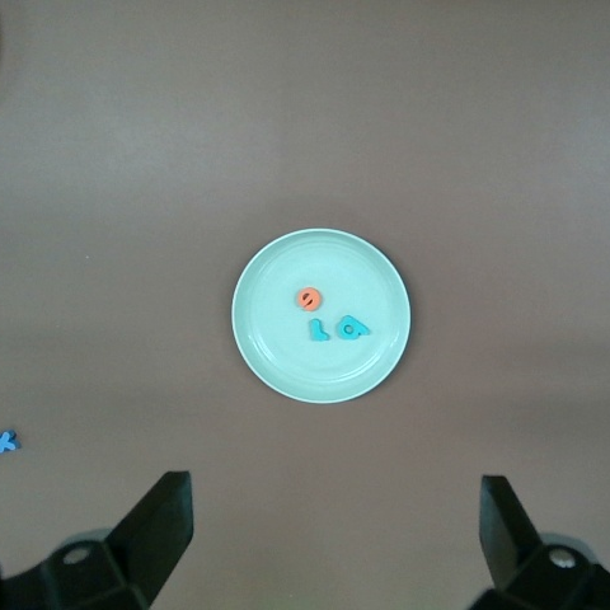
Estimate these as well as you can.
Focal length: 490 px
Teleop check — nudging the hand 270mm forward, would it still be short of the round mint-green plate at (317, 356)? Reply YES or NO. YES
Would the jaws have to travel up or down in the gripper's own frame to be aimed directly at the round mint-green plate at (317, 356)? down
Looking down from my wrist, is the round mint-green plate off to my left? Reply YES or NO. YES
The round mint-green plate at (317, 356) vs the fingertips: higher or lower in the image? higher
